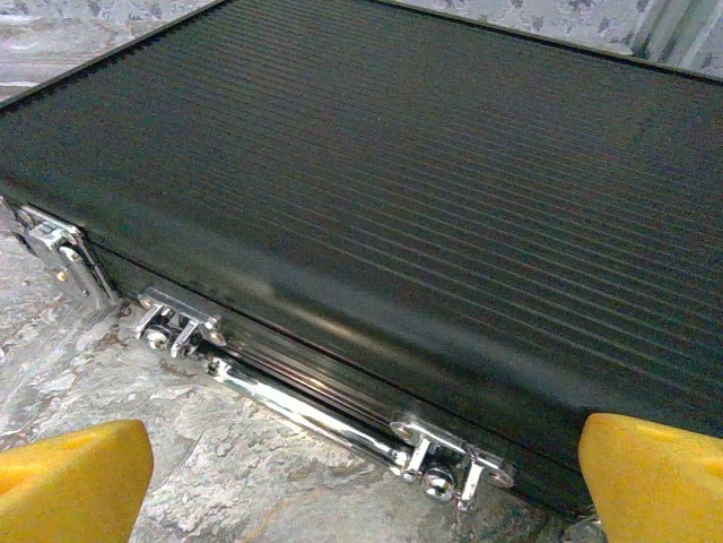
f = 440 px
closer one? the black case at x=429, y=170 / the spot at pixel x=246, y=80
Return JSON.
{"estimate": "black case at x=429, y=170"}

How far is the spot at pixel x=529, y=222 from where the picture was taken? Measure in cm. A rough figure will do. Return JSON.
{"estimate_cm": 13}

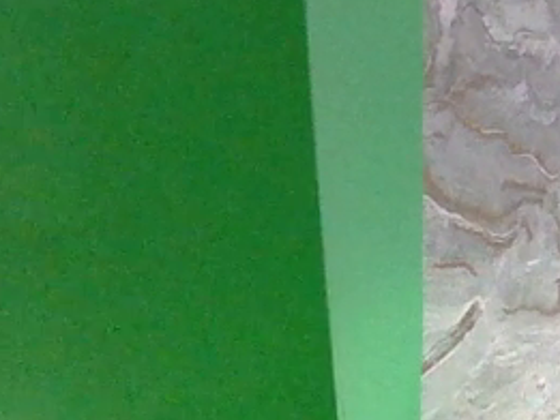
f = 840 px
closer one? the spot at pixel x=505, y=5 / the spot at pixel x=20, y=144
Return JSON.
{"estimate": "spot at pixel x=20, y=144"}

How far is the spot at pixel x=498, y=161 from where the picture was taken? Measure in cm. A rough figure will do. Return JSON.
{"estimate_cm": 18}

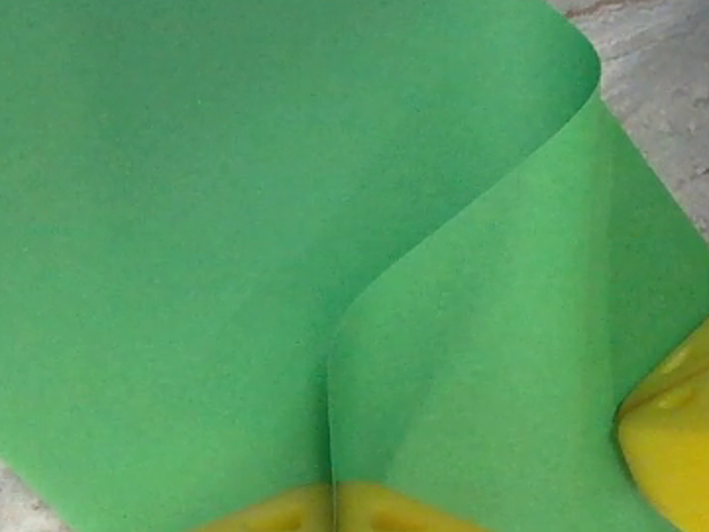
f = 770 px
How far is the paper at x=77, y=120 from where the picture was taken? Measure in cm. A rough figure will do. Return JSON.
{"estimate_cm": 9}

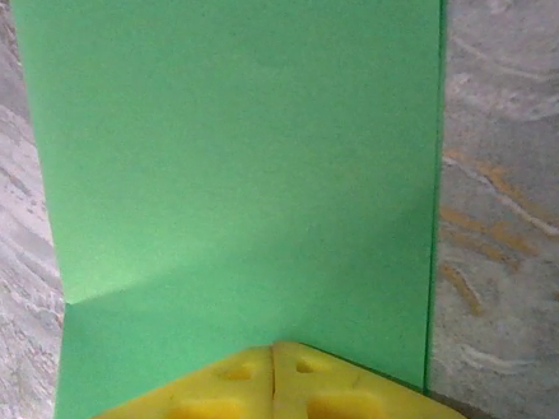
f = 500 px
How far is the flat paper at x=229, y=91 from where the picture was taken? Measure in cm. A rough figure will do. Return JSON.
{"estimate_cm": 9}

